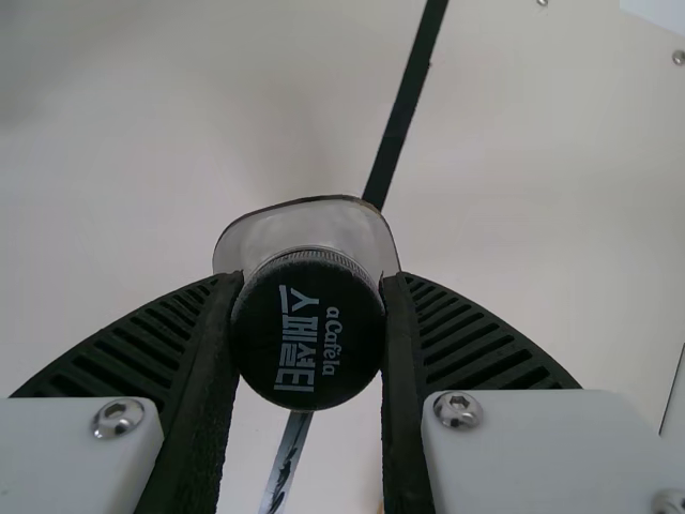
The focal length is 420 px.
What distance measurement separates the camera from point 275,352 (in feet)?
0.330

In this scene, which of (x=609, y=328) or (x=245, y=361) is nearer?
(x=245, y=361)

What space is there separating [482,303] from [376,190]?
5.14 inches

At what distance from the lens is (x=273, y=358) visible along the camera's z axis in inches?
3.98

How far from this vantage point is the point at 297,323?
99 millimetres

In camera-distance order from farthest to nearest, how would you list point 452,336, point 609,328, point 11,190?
point 609,328
point 11,190
point 452,336

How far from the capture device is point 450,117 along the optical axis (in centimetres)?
35.5

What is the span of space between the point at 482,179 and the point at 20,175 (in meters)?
0.364

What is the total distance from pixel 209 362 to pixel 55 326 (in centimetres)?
30.1

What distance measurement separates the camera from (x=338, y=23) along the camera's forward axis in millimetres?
346

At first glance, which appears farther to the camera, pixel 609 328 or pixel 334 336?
pixel 609 328

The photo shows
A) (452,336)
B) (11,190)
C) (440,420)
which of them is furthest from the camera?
(11,190)

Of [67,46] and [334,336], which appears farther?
[67,46]

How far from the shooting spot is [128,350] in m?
0.083

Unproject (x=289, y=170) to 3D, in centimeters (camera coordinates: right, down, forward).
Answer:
(-4.3, -6.9, 33.8)

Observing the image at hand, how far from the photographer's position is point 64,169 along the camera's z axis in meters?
0.318

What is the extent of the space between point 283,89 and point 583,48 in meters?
0.270

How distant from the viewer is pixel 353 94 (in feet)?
1.134

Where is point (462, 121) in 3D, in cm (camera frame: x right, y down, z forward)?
(10.2, -11.5, 35.6)

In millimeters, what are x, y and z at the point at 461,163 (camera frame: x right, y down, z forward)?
(100, -79, 355)

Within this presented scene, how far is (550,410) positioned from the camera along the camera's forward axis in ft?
0.206

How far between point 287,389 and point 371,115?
0.946ft

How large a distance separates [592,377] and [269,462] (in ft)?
0.934
